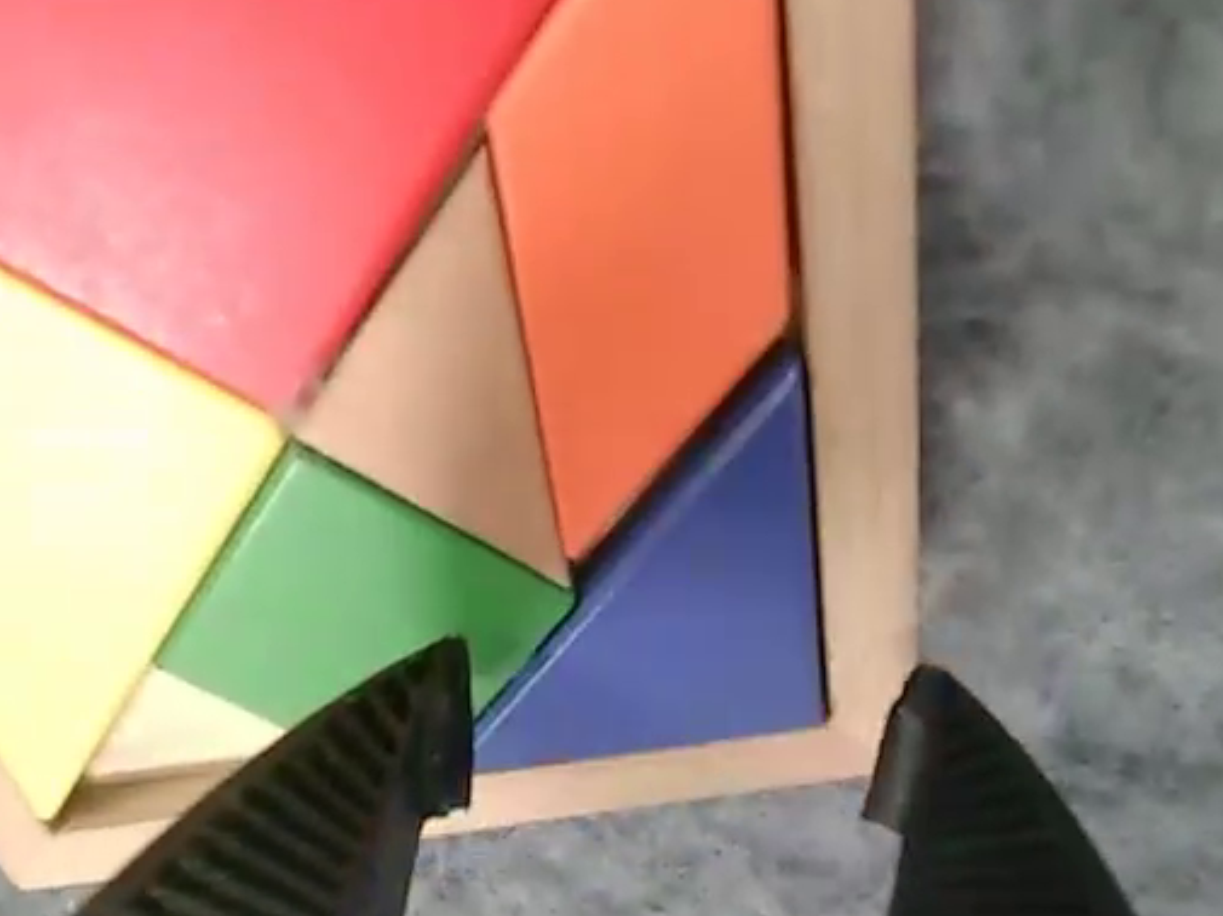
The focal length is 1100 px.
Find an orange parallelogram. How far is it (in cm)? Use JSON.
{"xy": [645, 216], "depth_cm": 9.8}
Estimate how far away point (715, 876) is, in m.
0.158
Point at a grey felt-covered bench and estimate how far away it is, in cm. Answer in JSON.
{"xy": [1117, 289], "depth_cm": 11.2}
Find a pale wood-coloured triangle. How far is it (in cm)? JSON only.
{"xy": [441, 410], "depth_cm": 10.9}
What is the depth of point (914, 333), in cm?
10.5
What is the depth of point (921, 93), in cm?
10.2
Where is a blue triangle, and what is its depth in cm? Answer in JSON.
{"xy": [693, 607], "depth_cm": 12.1}
